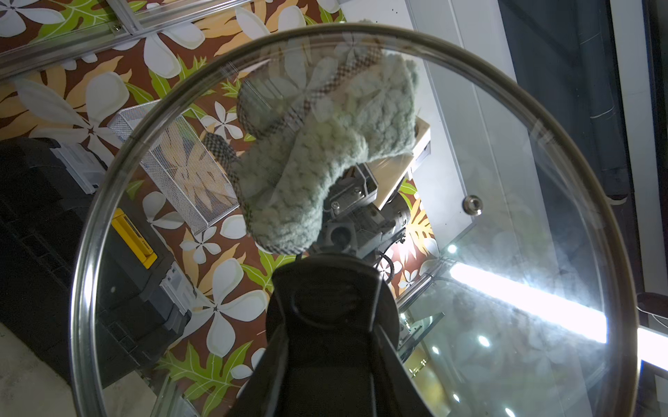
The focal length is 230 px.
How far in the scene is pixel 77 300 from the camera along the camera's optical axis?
128 millimetres

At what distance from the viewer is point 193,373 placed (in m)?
0.65

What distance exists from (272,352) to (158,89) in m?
0.73

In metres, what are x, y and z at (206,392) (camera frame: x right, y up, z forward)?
(-0.356, -0.501, 0.666)

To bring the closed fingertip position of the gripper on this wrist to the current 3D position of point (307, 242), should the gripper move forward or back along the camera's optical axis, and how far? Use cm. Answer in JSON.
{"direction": "forward", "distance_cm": 4.3}

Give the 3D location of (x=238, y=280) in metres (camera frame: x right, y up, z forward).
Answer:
(-0.265, -0.202, 0.671)

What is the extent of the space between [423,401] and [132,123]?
60.1 cm

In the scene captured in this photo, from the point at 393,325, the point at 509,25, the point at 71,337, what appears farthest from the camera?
the point at 509,25

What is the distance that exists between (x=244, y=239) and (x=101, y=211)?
55.3 cm

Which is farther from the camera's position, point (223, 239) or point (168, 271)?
point (223, 239)

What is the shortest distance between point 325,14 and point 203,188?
0.62 metres

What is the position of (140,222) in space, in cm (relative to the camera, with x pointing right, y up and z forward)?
(-43.3, -3.7, 53.2)

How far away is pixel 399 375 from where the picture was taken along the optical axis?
0.222 ft

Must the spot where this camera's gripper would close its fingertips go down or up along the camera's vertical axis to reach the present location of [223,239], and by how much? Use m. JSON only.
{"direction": "down", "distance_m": 0.038}

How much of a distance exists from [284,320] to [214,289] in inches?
26.42

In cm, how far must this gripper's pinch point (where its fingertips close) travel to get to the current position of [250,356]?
74.7

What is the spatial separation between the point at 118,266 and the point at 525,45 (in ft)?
7.21

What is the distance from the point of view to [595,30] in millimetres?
1193

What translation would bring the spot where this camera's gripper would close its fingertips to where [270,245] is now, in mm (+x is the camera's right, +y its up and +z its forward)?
(-36, 28, 42)

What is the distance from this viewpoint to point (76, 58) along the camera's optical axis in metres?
0.53

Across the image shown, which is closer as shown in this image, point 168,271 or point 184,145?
point 168,271

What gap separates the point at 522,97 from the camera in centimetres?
12.4

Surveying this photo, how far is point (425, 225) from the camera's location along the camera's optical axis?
0.90 m

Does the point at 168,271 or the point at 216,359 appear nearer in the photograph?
the point at 168,271

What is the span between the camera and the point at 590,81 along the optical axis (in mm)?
1307

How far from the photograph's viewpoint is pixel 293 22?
695 mm

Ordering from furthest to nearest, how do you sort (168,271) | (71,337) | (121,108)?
(121,108) > (168,271) > (71,337)
